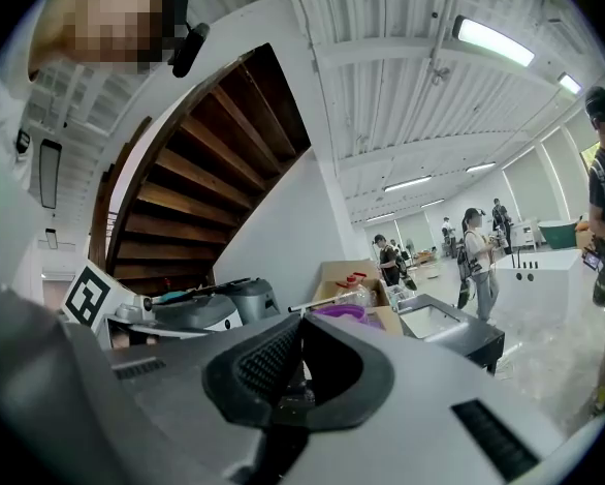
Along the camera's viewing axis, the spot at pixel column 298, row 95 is 3 ft out.
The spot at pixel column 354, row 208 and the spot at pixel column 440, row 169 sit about 8 ft from each other.
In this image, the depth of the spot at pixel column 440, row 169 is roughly 10 ft.
